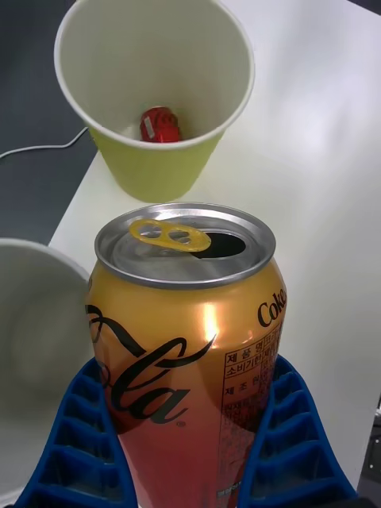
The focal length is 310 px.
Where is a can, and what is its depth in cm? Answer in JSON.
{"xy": [158, 124], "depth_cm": 50.1}
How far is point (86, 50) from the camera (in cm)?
36.5
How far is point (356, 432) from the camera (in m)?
0.504
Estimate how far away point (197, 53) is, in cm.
40.7
